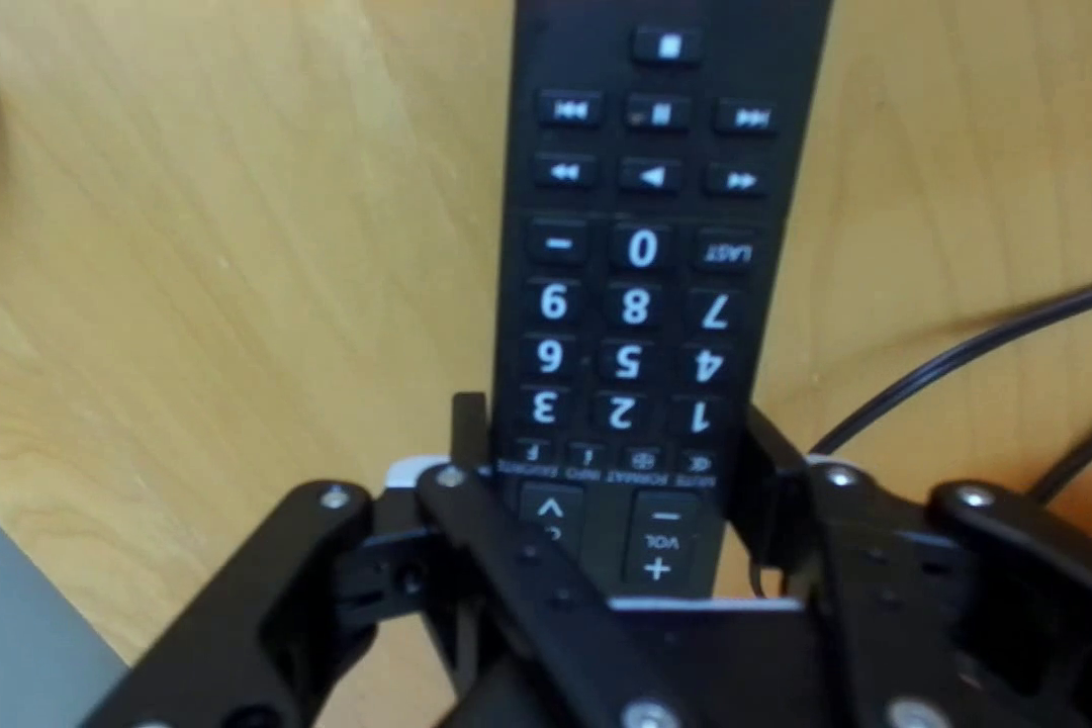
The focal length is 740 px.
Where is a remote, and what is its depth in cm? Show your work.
Position in the image: (662, 87)
Endpoints: (500, 282), (769, 302)
Apparent size = sqrt((769 - 500)^2 + (302 - 282)^2) = 270 px
Real size: about 4.7 cm
Distance = focal length * real size / apparent size = 740 * 4.7 / 270 = 12.9 cm
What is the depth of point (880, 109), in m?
0.169
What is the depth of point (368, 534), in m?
0.115
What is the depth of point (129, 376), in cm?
23.2
